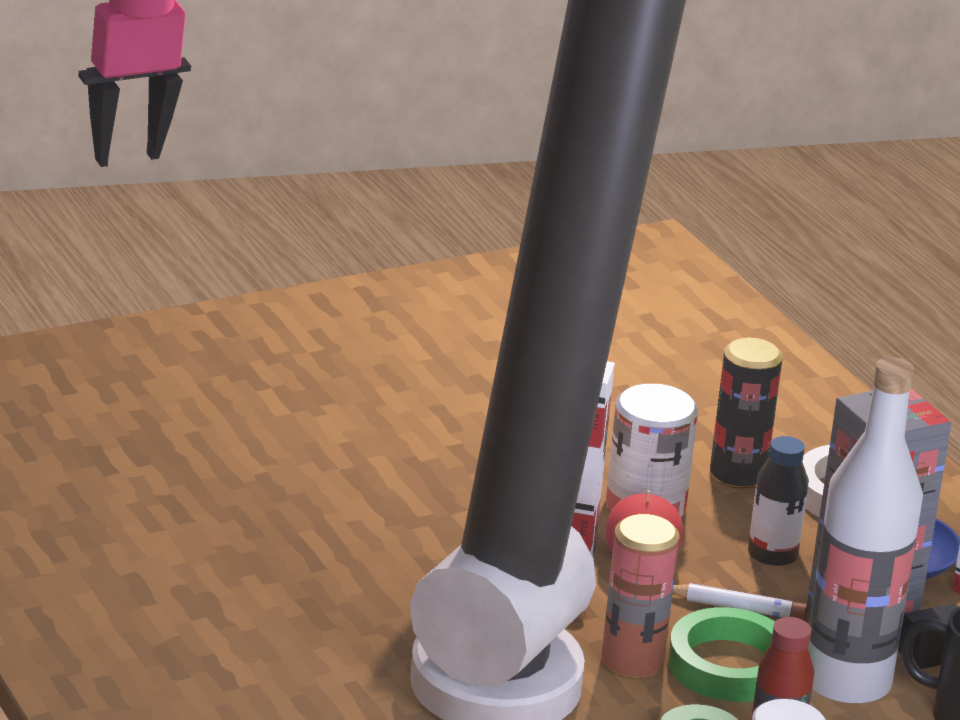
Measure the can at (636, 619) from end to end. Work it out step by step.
Actual size ≈ 14.0 cm
Edge pixels: (630, 678), (649, 515)
Size in pixels = √((649 - 630)² + (678 - 515)²) = 164 px
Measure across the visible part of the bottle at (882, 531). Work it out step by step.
Actual size ≈ 7.4 cm
Edge pixels: (824, 522), (915, 537)
Size in pixels = √((915 - 824)² + (537 - 522)²) = 92 px
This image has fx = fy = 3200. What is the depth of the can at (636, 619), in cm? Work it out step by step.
Distance = focal length · actual size / size in pixels = 3200 · 14.0 / 164 = 273.2 cm
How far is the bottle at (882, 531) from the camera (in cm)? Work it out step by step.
Distance = focal length · actual size / size in pixels = 3200 · 7.4 / 92 = 257.4 cm
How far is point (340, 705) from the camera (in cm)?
260.9
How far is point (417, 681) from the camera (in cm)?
261.3
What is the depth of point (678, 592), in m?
2.77
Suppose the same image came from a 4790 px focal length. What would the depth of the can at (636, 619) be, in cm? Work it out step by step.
Distance = focal length · actual size / size in pixels = 4790 · 14.0 / 164 = 408.9 cm
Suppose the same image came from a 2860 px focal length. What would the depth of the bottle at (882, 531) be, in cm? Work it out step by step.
Distance = focal length · actual size / size in pixels = 2860 · 7.4 / 92 = 230.0 cm
